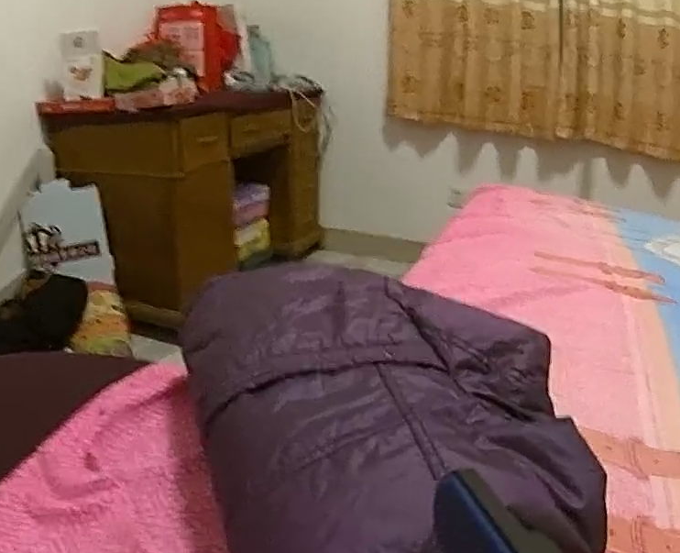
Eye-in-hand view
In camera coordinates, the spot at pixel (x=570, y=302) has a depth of 31 inches.
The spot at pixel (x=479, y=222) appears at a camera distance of 45 inches.
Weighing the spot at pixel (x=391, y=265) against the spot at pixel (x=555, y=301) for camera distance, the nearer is the spot at pixel (x=555, y=301).
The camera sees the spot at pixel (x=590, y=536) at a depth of 10 inches.
